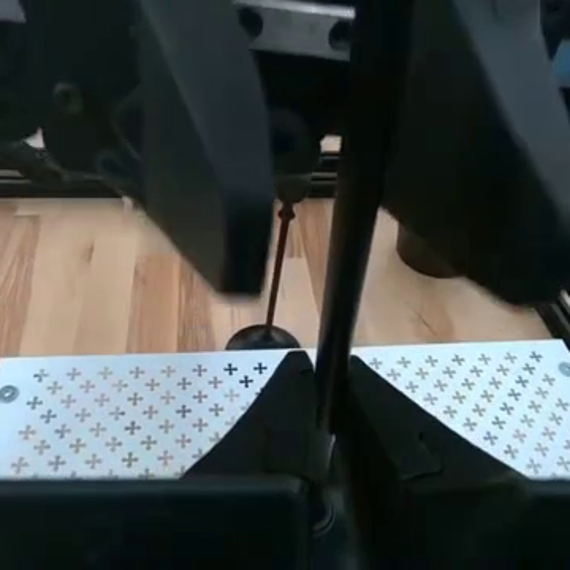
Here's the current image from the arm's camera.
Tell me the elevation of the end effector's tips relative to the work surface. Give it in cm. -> 27.3 centimeters
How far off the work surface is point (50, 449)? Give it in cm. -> 13.8 centimeters
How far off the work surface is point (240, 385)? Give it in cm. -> 13.8 centimeters
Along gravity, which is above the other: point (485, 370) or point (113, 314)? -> point (485, 370)
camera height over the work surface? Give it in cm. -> 36.3 centimeters
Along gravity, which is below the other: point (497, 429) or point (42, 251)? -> point (42, 251)
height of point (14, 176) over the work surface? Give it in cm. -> 1.9 centimeters
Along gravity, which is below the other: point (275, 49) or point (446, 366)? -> point (446, 366)
